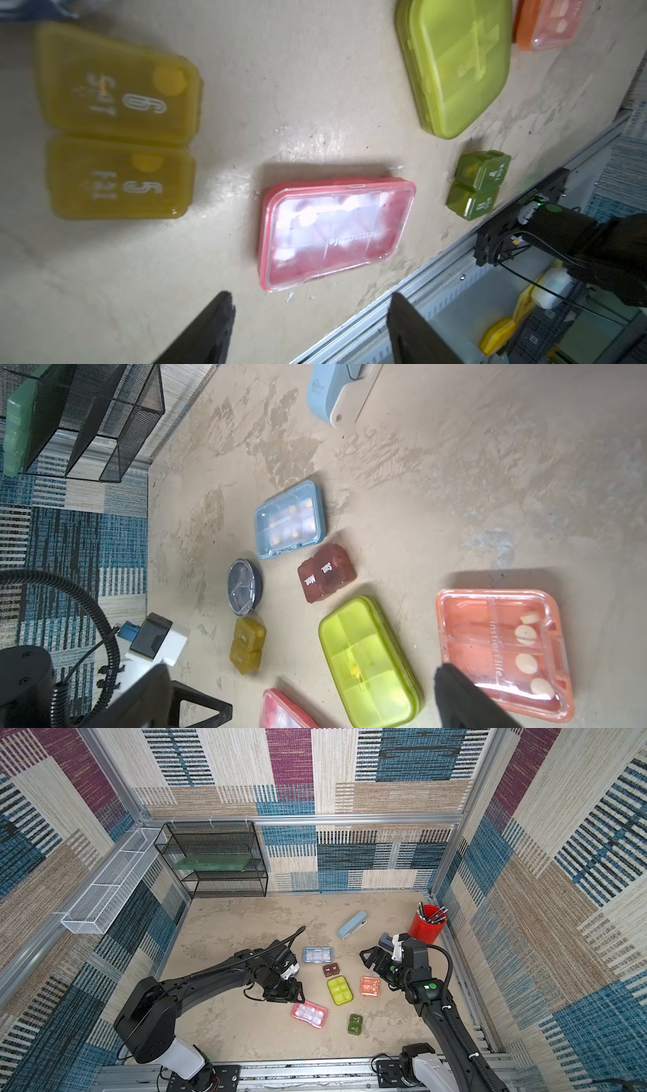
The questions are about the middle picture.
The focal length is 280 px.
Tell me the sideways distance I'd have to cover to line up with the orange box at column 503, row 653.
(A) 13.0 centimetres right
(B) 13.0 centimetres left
(A)
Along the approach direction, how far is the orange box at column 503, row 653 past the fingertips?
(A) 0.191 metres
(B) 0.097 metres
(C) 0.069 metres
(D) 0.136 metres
(C)
